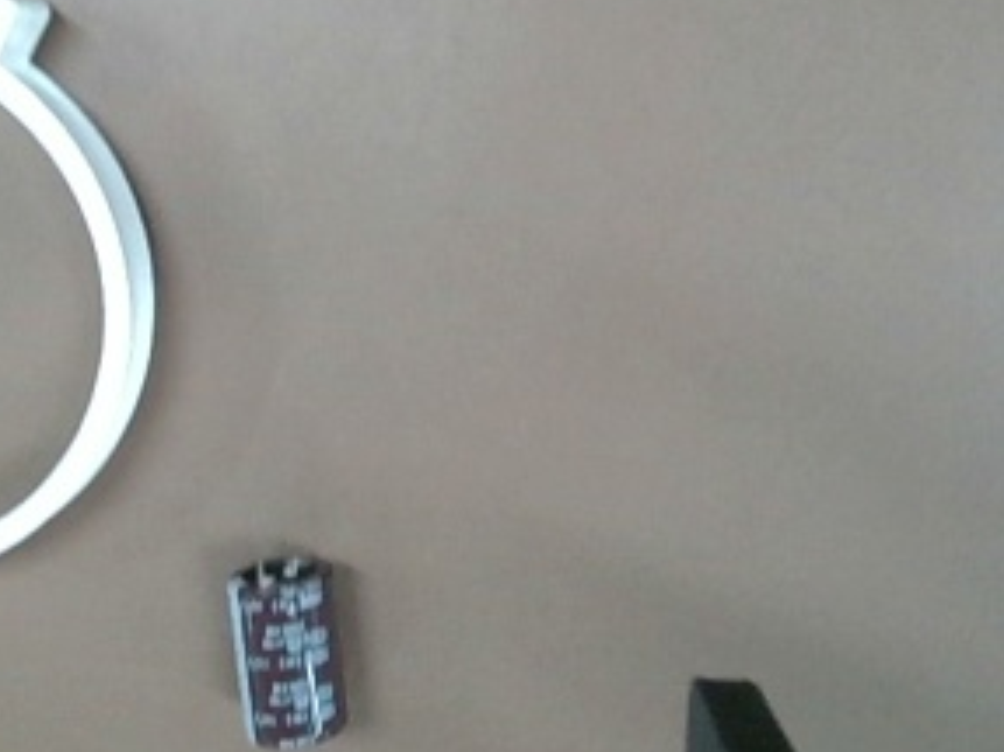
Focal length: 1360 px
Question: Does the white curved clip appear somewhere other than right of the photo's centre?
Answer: yes

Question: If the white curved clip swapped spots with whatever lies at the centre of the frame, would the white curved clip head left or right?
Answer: right

